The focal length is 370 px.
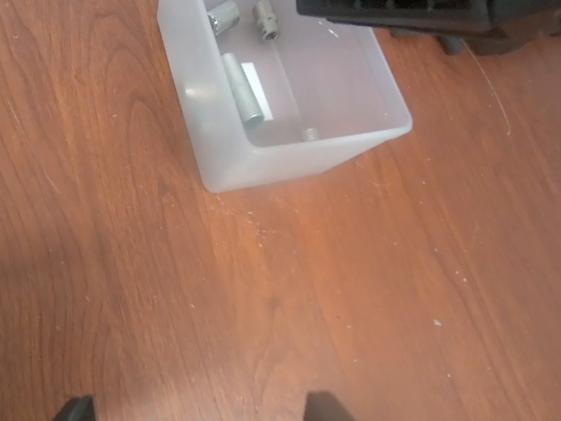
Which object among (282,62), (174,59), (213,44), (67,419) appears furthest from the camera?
(282,62)

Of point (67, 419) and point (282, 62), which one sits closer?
point (67, 419)

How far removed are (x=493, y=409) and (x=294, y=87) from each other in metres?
0.252

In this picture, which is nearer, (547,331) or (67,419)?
(67,419)

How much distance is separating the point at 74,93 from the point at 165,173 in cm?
7.1

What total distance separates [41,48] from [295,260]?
0.202 meters

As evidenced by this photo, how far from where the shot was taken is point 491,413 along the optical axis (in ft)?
0.961

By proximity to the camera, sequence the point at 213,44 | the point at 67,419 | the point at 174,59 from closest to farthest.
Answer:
the point at 67,419
the point at 213,44
the point at 174,59

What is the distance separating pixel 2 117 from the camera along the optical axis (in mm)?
174

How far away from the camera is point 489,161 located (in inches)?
14.91

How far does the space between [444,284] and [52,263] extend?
0.271 metres

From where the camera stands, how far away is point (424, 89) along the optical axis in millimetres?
366

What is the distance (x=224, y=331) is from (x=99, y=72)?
166 millimetres

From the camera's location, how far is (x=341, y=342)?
247 millimetres

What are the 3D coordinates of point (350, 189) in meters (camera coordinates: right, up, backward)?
(0.047, 0.015, -0.288)

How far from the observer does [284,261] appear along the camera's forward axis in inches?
9.53

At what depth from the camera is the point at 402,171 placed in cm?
32.1

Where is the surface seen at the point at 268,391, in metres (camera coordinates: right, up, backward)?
(-0.009, -0.095, -0.213)

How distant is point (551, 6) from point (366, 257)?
16.5 cm

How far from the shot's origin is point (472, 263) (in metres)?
0.329

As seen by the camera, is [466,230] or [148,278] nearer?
[148,278]

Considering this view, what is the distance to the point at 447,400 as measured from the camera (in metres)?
0.276

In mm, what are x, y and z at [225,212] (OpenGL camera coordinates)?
(-36, -1, -229)
